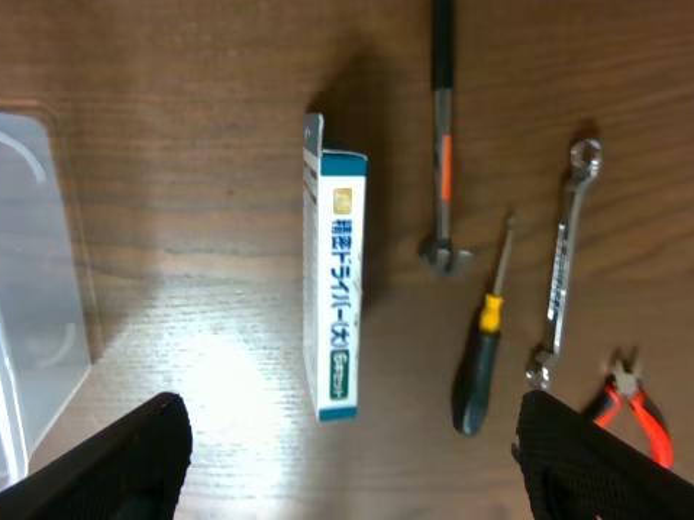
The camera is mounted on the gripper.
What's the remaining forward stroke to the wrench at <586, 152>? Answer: Approx. 8.4 in.
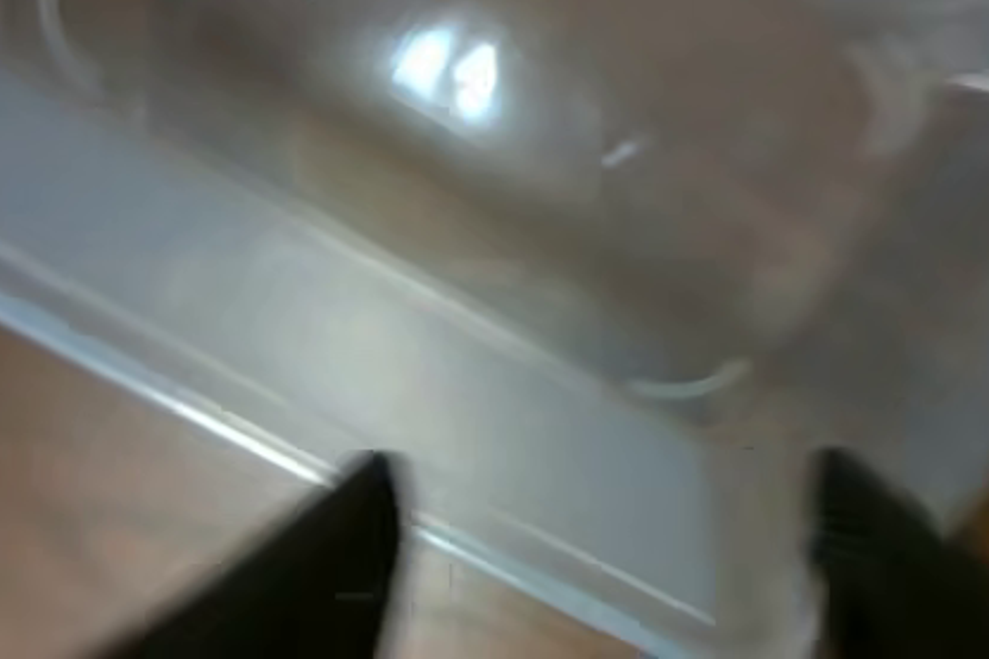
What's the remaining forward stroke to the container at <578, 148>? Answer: Approx. 7.3 in.
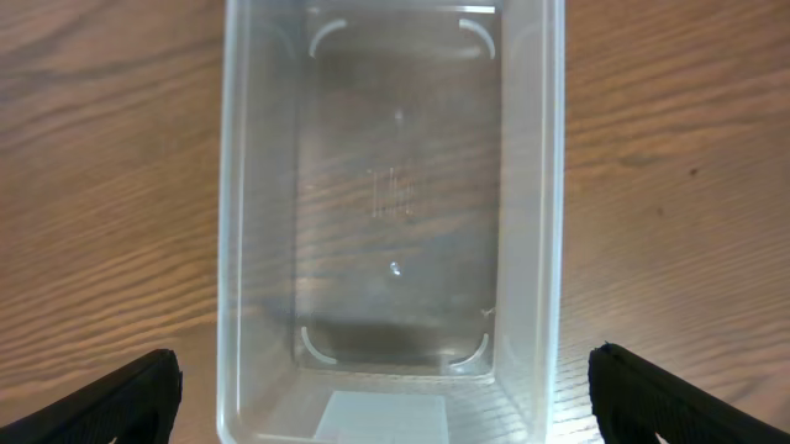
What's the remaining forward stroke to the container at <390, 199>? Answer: Approx. 8.8 in.
